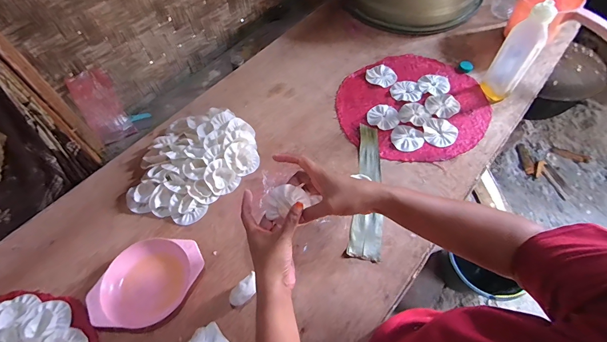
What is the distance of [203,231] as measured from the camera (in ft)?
2.032

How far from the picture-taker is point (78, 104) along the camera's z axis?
30.17 inches

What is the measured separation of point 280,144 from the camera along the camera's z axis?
2.387 feet

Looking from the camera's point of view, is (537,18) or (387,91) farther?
(387,91)

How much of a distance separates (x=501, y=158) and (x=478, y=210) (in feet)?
5.289

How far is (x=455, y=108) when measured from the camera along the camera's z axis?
765mm

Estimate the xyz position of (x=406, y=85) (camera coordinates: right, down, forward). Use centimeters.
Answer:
(26.0, -21.5, 81.1)

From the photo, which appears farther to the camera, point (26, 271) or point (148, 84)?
point (148, 84)

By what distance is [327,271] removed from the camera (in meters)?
0.579

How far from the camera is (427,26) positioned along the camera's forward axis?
3.020 feet

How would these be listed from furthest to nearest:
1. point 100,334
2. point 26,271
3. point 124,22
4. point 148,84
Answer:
point 148,84 → point 124,22 → point 26,271 → point 100,334

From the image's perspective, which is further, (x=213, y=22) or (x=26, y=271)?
(x=213, y=22)

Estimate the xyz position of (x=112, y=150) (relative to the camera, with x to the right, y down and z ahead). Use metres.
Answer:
(-0.506, -0.054, 0.855)

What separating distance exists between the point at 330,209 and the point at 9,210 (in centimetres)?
65.0

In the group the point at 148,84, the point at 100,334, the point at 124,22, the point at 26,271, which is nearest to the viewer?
the point at 100,334

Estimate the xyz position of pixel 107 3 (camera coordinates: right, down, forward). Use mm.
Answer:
(-433, -371, 713)

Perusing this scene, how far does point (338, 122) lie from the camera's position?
30.01 inches

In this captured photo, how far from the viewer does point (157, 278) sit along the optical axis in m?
0.566

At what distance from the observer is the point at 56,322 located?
1.766 ft

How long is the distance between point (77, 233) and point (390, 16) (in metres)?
0.941

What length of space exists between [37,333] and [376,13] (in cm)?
104.8

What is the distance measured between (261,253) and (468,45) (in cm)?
80.7

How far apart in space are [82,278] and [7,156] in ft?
0.849
